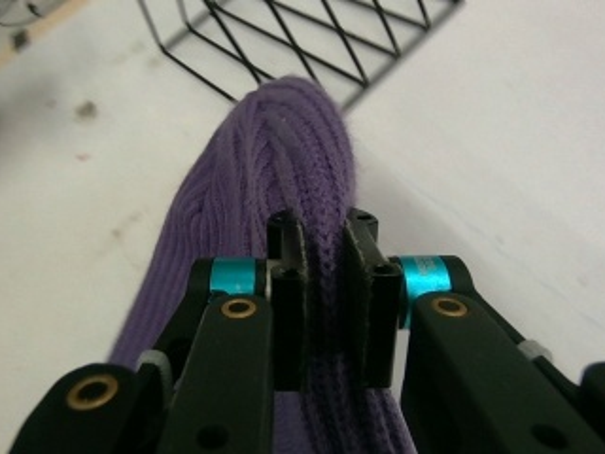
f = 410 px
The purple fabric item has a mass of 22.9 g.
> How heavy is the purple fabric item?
The purple fabric item has a mass of 22.9 g.
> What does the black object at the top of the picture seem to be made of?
It seems to be made of metal wire.
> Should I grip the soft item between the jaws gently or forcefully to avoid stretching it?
Gently
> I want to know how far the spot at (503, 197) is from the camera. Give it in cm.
22.0 cm
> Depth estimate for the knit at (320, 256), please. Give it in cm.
10.7 cm
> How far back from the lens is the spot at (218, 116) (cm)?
30.3 cm
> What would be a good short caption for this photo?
Gripper pinching purple ribbed knit
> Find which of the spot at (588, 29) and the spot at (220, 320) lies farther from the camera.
the spot at (588, 29)
